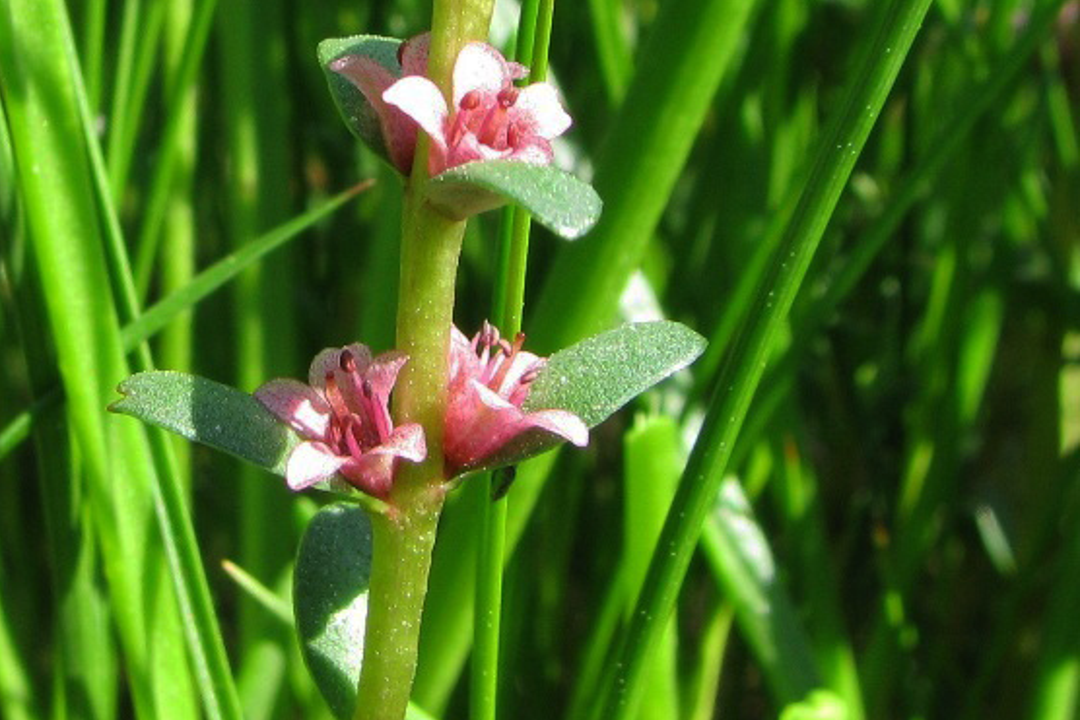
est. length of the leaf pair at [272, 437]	2 centimetres.
